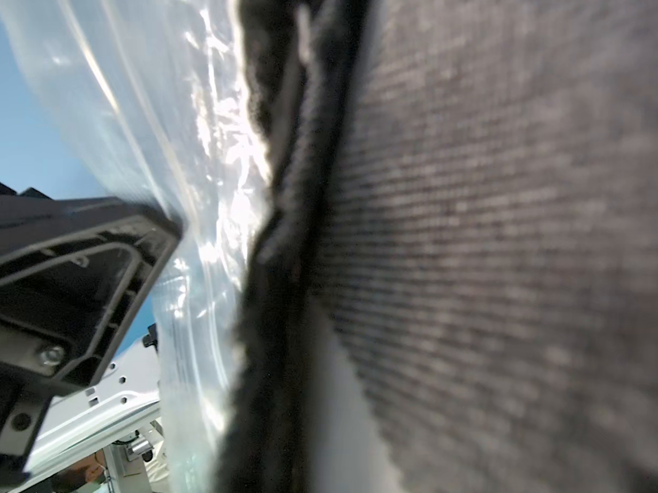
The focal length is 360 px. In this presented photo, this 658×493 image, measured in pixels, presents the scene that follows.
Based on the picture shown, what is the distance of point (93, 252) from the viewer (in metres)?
0.129

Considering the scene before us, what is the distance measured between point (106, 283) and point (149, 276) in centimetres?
1.4

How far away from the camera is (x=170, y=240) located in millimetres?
134

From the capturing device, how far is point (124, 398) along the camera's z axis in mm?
389

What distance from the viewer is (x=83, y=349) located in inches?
5.66

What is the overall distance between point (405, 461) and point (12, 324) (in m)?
0.141

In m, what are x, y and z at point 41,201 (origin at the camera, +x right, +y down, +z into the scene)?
(-0.091, -0.013, 0.133)

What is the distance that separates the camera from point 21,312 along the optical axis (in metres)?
0.134

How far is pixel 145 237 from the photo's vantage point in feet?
0.435

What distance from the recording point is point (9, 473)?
0.134 meters

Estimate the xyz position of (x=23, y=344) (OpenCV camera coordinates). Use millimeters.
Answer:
(-101, 31, 138)

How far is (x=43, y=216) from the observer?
0.418ft

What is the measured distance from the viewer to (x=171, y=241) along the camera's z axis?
13.4 centimetres

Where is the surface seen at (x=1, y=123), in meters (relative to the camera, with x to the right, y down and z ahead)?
(-0.460, -0.162, 0.603)
